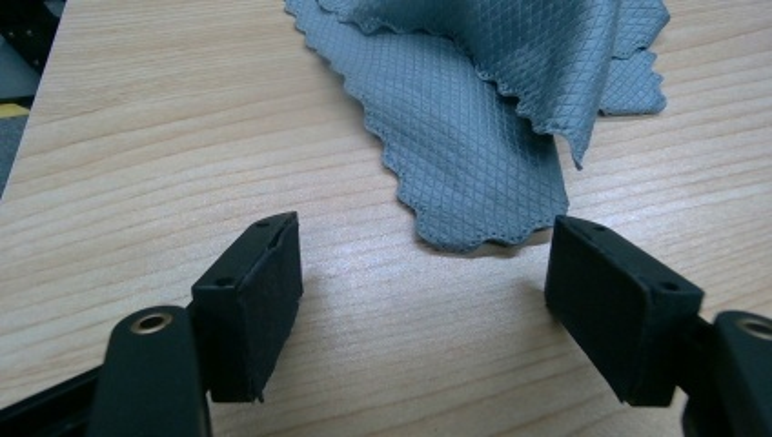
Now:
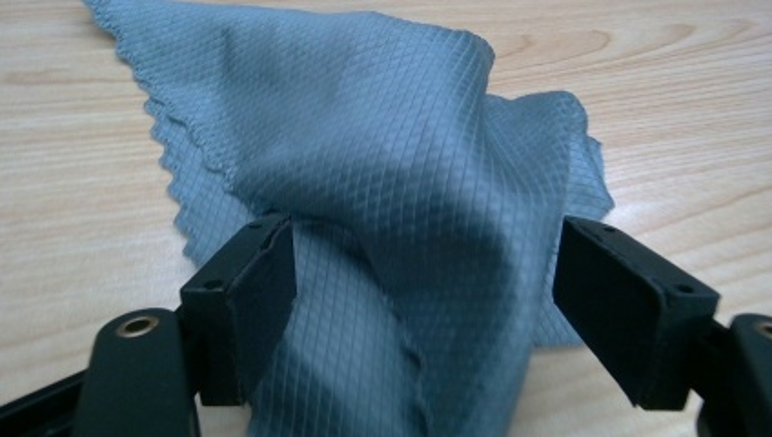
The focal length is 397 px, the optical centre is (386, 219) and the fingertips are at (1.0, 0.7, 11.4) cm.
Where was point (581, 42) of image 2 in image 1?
out of view
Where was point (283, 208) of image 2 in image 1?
[393, 23]
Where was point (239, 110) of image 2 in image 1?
out of view
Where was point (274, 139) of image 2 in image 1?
out of view
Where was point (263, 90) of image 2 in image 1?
out of view
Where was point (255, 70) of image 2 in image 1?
out of view
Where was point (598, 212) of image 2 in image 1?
[654, 22]
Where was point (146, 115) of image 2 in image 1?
out of view
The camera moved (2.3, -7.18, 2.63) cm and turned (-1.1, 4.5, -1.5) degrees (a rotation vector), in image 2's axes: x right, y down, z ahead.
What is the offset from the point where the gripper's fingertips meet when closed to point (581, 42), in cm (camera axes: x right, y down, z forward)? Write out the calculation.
In image 1: out of view, so can't triangulate
Depth by eye ≈ 18.9 cm
Right of the camera = (x - centre x) × depth / focal length = (581 - 386) × 18.9 / 397 = 9.3 cm
Down from the camera = (y - centre y) × depth / focal length = (42 - 219) × 18.9 / 397 = -8.4 cm
From the fingertips = (right, down, depth) - fingertips = (9.3, -8.4, 18.9) - (1.0, 0.7, 11.4) = (8.3, -9.1, 7.5) cm
Would the fingertips close on that exact spot? no
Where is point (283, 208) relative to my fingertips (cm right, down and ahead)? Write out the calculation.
In image 1: (393, 23)
Lens distortion: small
Without the rotation = (393, 23) rotated by (1.1, -4.5, 1.5) degrees = (367, 13)
Shift in y = 13 - 208 = -195 px
Pixels from centre = 13 - 219 = -206 px
Depth = (focal length × move down - pixels from centre × move ahead) / shift = (397 × (-7.18) - (-206) × 2.63) / (-195) = (-2850.46 - (-541.78)) / (-195) = -2308.68 / (-195) = 11.8 cm
Right of the camera = (x - centre x) × depth / focal length = (283 - 386) × 11.8 / 397 = -3.1 cm
Down from the camera = (y - centre y) × depth / focal length = (208 - 219) × 11.8 / 397 = -0.3 cm
From the fingertips = (right, down, depth) - fingertips = (-3.1, -0.3, 11.8) - (1.0, 0.7, 11.4) = (-4.1, -1.0, 0.4) cm
Would the fingertips close on that exact spot? maybe
